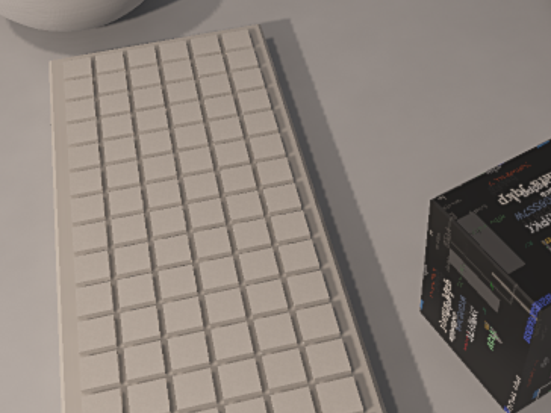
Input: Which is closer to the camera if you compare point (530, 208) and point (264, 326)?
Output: point (530, 208)
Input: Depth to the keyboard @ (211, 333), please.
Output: approximately 36.4 centimetres
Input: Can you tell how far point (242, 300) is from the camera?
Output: approximately 37.5 centimetres
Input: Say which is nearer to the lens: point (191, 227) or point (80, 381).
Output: point (80, 381)
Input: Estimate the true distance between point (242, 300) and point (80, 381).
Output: approximately 7.8 centimetres
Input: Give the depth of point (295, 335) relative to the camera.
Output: approximately 36.0 centimetres
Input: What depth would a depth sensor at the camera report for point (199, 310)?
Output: approximately 36.9 centimetres
